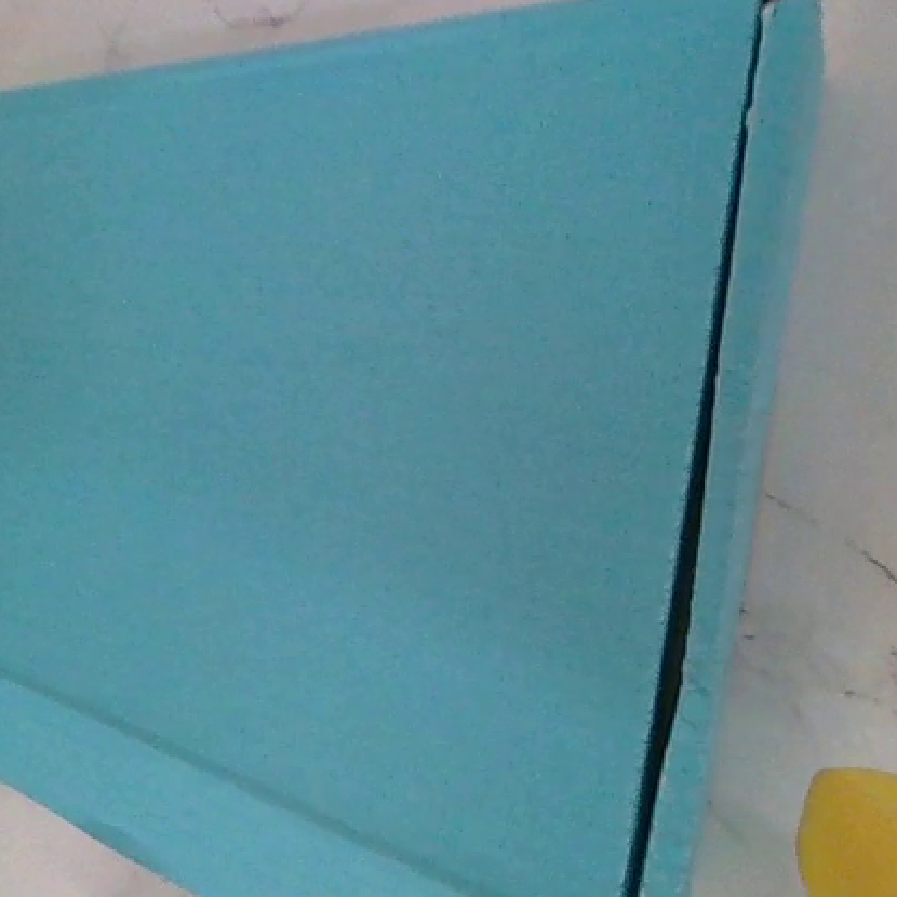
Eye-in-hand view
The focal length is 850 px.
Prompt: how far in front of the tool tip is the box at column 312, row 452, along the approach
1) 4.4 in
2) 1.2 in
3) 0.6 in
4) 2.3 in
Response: 4

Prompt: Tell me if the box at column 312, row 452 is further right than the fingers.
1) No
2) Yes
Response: 1

